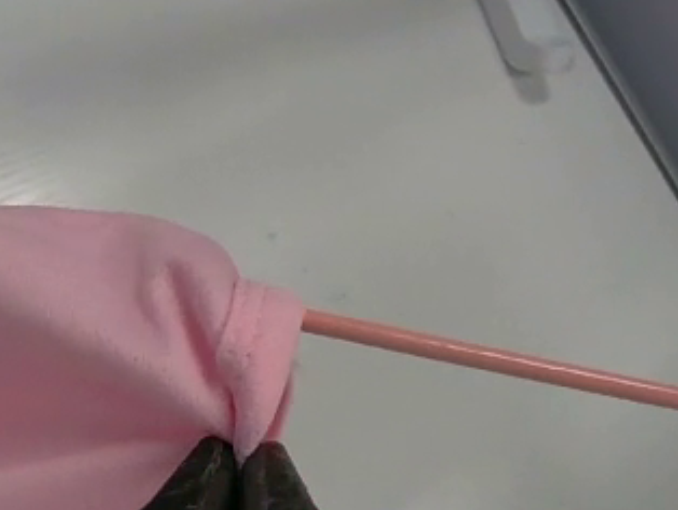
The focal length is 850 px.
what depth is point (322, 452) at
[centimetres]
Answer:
About 36.1 cm.
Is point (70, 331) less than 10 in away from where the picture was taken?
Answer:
yes
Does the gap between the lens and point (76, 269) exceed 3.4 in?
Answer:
yes
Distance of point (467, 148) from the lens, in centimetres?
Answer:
Close to 48.9 cm.
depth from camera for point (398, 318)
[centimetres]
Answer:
Around 41.5 cm.
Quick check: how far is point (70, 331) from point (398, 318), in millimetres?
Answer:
Around 272 mm, point to point.
